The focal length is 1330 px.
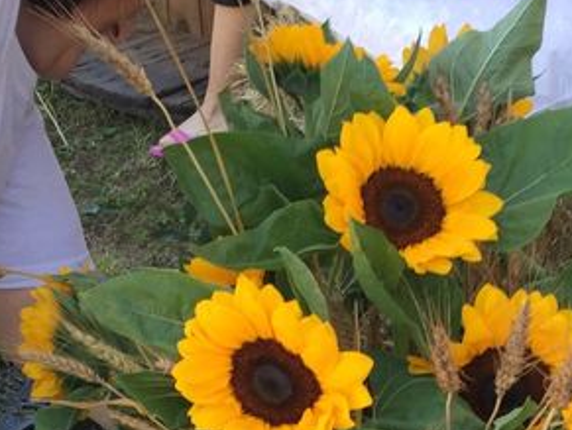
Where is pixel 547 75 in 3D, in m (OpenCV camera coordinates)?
(0.36, -0.19, 1.85)

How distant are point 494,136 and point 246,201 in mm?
146

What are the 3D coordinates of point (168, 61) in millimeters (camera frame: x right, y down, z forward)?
(-293, -381, 3278)

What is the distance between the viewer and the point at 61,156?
317 cm

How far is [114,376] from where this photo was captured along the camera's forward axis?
75 cm

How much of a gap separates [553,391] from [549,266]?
243 millimetres

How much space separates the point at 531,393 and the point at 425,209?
4.5 inches

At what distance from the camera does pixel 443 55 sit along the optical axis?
0.84m

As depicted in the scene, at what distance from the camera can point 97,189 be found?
3000 mm

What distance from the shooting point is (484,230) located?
67 cm

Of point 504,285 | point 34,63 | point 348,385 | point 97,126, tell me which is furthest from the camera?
point 97,126

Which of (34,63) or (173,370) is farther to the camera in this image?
(34,63)

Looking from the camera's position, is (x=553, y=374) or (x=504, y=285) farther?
(x=504, y=285)

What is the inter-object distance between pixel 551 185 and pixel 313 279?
0.14m

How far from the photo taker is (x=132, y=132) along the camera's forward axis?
324cm

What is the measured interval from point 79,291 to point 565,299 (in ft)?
0.91

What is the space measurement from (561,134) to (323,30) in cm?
22

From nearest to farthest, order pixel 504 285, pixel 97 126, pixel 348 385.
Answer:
pixel 348 385 → pixel 504 285 → pixel 97 126

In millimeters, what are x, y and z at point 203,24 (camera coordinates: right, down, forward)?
(-212, -491, 3399)

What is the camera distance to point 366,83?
75 cm

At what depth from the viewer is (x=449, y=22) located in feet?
6.20

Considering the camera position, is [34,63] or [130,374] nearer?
[130,374]

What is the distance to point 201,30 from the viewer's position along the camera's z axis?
134 inches
